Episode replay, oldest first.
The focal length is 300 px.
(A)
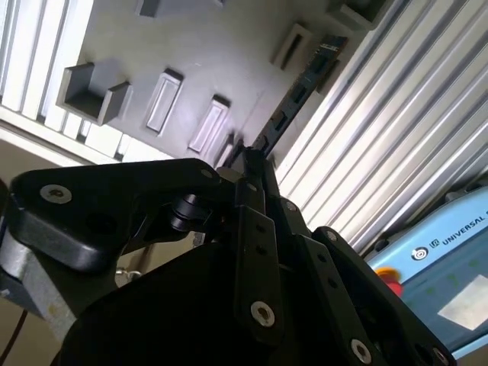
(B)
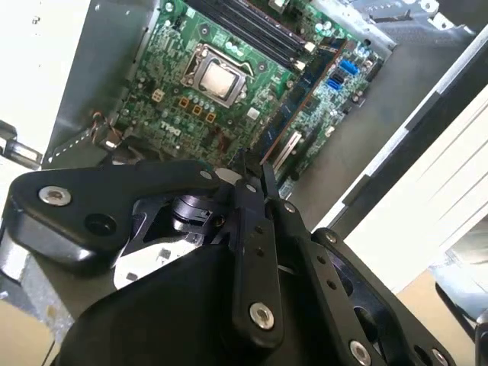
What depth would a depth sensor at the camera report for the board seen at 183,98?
36.3 cm.
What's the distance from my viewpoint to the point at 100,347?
5.1 cm.
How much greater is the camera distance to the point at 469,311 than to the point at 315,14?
51.7 cm.
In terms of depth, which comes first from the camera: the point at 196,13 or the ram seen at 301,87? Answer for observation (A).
The ram seen at 301,87.
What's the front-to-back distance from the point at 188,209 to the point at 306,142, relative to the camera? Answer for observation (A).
19.7 cm.
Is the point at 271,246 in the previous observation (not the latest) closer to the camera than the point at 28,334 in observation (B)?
Yes.
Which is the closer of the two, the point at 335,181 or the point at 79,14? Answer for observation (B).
The point at 79,14.
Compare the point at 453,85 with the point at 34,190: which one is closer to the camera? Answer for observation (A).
The point at 34,190.
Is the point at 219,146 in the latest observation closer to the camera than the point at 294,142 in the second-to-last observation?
No.
